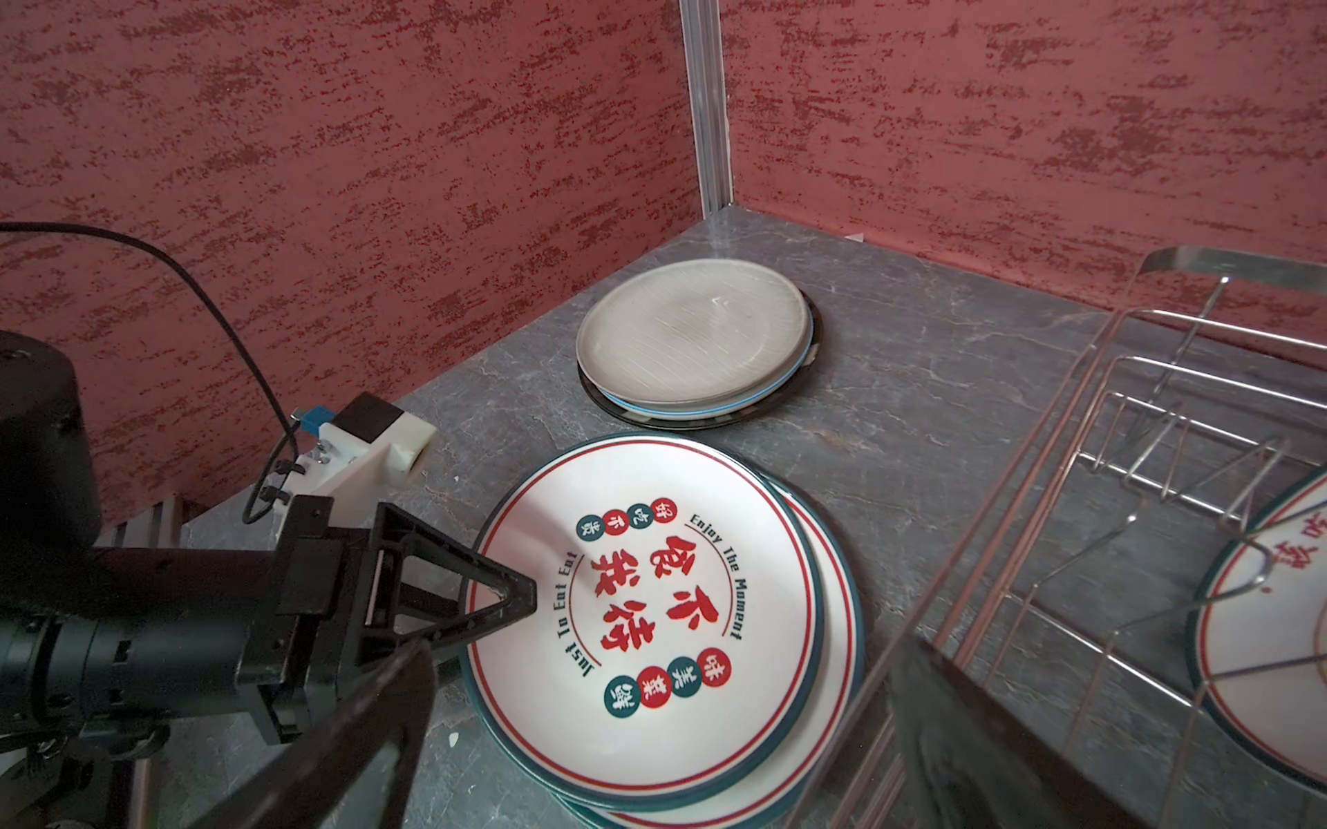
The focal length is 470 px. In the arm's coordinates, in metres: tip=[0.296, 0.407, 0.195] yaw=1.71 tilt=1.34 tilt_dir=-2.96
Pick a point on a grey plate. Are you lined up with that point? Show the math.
Grey plate: pixel (693, 337)
Spot straight below the gripper: below the image
Offset right in the image ~ 0.013 m
Offset up in the image ~ 0.320 m
Image right, in the arm's axes = (cos(yaw), sin(yaw)) = (cos(1.71), sin(1.71)) = (-0.139, 0.990)
Image up, in the arm's axes = (-sin(yaw), cos(yaw)) = (-0.990, -0.139)
Move = offset right * image right + offset up * image up = 0.013 * (-0.139, 0.990) + 0.320 * (-0.990, -0.139) = (-0.319, -0.032) m
Target = tip + move = (0.296, 0.407) + (-0.319, -0.032) = (-0.023, 0.375) m
Length of the move = sqrt((-0.319)**2 + (-0.032)**2) = 0.321 m
Lined up (within 0.02 m)? 0.321 >= 0.02, so no
